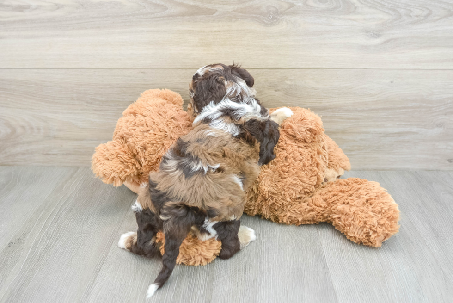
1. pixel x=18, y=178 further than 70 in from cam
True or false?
False.
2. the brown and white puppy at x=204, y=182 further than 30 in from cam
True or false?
False.
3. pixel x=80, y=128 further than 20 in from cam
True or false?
True.
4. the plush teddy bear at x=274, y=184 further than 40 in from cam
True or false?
False.
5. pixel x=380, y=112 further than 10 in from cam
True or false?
True.
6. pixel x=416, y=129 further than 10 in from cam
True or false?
True.
